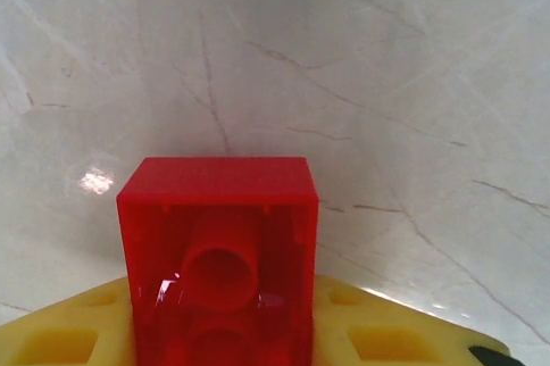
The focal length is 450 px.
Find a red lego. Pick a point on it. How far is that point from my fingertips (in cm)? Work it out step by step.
Where the fingertips would meet: at (222, 303), depth ~ 9.3 cm
Red lego: at (218, 230), depth ~ 7.2 cm
Ahead = object depth - fingertip depth = 7.2 - 9.3 = -2.1 cm
Right of the fingertips ~ -0.1 cm
Down from the fingertips ~ -2.0 cm
Straight-line distance = sqrt(ahead**2 + right**2 + down**2) = sqrt((-2.1)**2 + (-0.1)**2 + (-2.0)**2) = 2.9 cm
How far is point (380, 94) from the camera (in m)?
0.087
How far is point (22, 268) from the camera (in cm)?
10.9
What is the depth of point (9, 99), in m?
0.097
